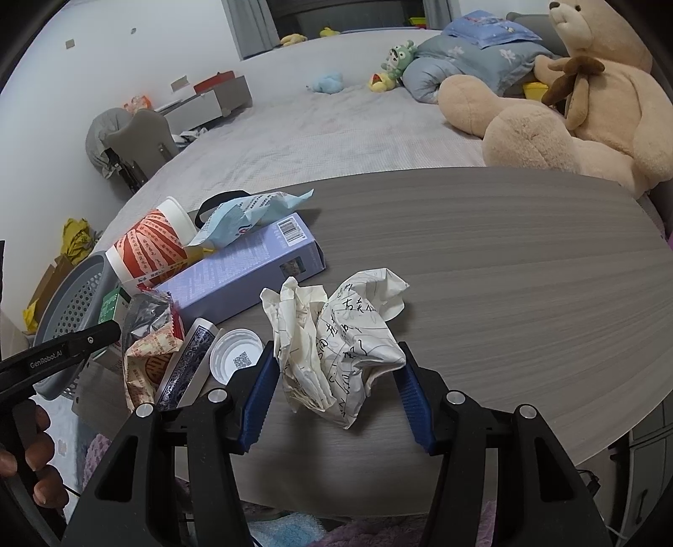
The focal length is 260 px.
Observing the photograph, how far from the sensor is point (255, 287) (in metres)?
0.178

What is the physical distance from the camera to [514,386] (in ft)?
0.373

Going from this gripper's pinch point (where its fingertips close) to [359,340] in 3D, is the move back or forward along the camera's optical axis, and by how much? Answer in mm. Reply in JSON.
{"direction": "back", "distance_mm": 28}

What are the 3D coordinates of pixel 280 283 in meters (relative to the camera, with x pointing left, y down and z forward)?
(0.042, 0.002, 0.186)

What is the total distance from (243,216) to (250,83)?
1.828 m

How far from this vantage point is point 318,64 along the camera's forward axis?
122.6 cm

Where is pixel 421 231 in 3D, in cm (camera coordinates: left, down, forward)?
(-7.0, -4.2, 20.5)

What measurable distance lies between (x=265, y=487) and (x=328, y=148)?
682 millimetres

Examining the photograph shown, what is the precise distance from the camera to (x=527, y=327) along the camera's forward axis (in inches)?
5.22

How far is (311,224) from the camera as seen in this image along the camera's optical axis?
0.780 feet

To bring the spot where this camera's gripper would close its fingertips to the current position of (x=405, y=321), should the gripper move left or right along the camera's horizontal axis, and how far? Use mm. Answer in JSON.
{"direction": "right", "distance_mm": 42}

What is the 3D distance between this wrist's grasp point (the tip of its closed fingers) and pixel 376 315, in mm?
31

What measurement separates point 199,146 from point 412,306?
1.331 meters

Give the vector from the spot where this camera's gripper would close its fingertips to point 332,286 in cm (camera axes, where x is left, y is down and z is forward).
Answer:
(0.4, -3.3, 5.7)

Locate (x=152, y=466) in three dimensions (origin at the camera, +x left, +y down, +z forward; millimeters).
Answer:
(49, 49, 41)

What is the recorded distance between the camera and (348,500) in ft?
0.314

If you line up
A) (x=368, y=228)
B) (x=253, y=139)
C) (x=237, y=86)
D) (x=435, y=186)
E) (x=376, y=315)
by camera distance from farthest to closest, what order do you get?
(x=237, y=86), (x=253, y=139), (x=435, y=186), (x=368, y=228), (x=376, y=315)

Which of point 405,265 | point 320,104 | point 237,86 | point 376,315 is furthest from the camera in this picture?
point 237,86

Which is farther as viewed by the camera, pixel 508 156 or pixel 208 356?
pixel 508 156

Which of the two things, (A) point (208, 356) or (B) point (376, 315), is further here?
(A) point (208, 356)

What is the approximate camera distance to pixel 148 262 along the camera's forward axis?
0.562 feet

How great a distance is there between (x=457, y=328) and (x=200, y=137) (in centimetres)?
160.2

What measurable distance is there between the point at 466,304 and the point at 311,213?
0.168 meters

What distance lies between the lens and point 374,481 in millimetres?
101

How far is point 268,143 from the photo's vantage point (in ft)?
2.432

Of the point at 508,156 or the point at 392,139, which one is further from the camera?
the point at 392,139

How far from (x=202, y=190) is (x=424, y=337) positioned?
2.262ft
